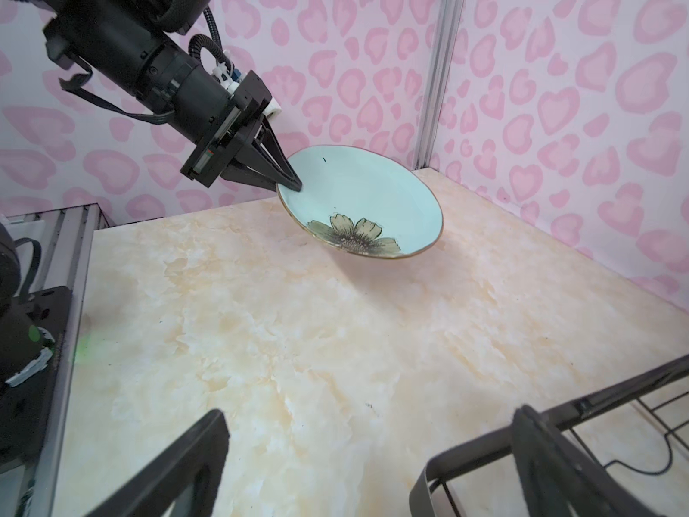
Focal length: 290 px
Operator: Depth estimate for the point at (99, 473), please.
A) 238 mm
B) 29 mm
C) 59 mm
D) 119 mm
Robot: A
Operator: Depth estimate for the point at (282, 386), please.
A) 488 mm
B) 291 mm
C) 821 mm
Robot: B
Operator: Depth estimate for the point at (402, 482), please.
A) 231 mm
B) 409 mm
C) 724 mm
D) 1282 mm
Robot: A
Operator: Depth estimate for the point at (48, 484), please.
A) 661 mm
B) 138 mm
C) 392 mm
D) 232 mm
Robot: D
